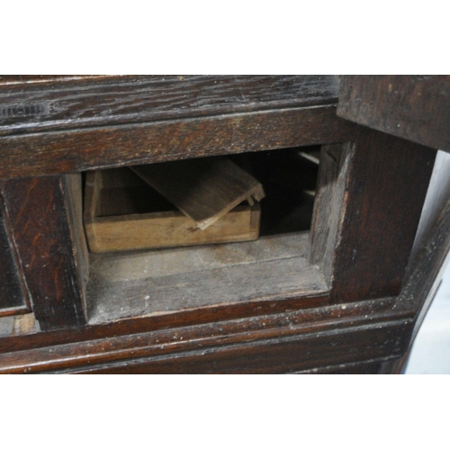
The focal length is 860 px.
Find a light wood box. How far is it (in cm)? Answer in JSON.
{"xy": [152, 217], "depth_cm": 101.3}
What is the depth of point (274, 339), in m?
1.005
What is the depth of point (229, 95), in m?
0.834
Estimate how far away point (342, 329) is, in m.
1.016
